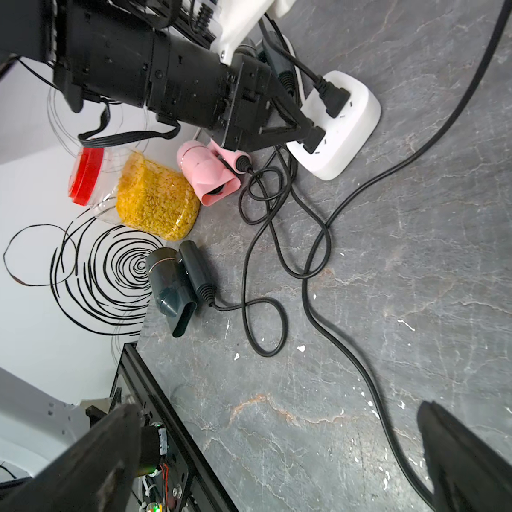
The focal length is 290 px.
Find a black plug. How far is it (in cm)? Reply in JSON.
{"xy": [335, 97], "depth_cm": 30.2}
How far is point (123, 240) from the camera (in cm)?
67.4
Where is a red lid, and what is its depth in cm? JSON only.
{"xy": [90, 157], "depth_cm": 45.8}
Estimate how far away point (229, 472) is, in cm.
34.8
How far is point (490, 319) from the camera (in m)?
0.197
